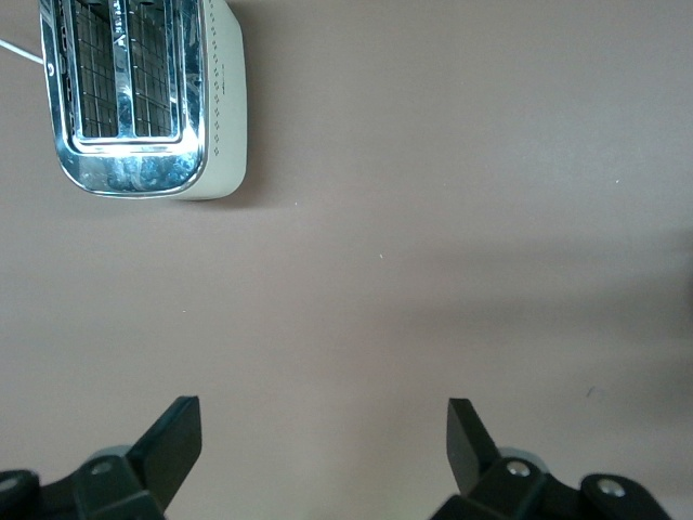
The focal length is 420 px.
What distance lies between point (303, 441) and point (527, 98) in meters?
0.581

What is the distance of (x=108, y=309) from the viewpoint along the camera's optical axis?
0.602 metres

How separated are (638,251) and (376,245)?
369mm

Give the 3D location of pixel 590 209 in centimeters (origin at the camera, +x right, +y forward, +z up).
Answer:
(33.4, 57.8, 7.6)

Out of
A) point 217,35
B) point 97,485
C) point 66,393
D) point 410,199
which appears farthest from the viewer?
point 66,393

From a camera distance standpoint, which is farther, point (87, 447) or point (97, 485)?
point (87, 447)

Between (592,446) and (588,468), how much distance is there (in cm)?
3.5

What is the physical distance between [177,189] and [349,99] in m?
0.271

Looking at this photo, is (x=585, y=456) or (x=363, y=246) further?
(x=585, y=456)

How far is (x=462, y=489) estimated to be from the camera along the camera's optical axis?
131mm

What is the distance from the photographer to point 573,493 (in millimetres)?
104

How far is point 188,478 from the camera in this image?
63.6cm

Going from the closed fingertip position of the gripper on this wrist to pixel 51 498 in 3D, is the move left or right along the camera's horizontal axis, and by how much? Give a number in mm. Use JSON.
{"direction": "left", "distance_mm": 63}

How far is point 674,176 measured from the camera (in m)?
0.572

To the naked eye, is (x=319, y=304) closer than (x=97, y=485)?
No

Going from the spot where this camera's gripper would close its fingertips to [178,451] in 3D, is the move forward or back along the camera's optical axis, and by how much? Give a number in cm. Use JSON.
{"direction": "back", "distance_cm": 3.0}

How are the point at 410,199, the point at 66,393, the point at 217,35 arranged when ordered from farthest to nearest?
the point at 66,393
the point at 410,199
the point at 217,35

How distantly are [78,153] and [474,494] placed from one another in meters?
0.459

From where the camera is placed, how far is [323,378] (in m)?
0.613

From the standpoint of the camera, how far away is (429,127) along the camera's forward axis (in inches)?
22.28

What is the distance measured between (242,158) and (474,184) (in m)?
0.312

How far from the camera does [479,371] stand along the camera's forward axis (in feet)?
2.000

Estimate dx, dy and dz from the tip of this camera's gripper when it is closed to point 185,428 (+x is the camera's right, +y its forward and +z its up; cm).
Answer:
(-4.5, -2.5, 0.7)

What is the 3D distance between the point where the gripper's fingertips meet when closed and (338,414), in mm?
483

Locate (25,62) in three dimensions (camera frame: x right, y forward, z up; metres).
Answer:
(-0.435, 0.559, 0.271)

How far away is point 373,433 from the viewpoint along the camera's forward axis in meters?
0.623

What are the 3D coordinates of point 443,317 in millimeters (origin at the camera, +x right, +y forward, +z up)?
(134, 600, -76)
